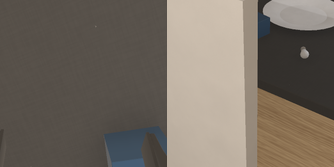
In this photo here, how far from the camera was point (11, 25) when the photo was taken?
26.9cm

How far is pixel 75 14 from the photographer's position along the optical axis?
27.0cm

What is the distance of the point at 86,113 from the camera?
0.976 ft

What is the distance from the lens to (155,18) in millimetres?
276

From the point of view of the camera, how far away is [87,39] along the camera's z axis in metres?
0.28

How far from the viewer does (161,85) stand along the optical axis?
0.965ft
